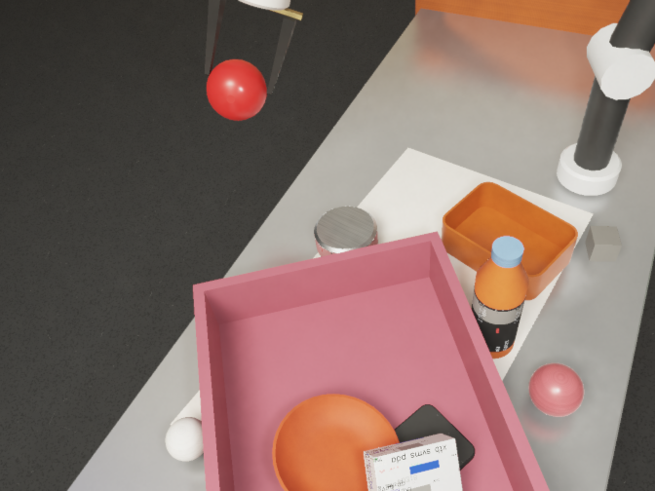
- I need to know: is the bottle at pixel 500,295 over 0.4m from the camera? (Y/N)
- Y
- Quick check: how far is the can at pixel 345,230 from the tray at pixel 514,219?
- 0.233m
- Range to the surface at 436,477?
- 0.565m
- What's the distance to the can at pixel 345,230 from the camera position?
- 0.807m
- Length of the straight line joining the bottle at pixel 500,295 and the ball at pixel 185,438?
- 0.355m
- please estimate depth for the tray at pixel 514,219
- 0.827m
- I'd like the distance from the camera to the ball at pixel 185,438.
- 0.633m
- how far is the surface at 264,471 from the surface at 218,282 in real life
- 0.219m
